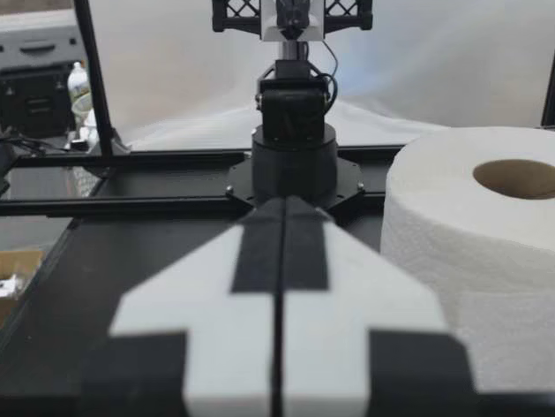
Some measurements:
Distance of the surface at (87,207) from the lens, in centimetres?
Approximately 81.1 centimetres.

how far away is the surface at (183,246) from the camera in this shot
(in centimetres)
Approximately 72.7 centimetres.

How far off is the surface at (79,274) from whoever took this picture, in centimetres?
Approximately 67.5 centimetres.

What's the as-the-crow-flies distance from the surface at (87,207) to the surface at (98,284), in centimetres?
Approximately 19.2 centimetres.

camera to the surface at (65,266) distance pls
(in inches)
Approximately 27.3 inches.

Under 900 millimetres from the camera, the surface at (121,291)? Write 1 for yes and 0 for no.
1

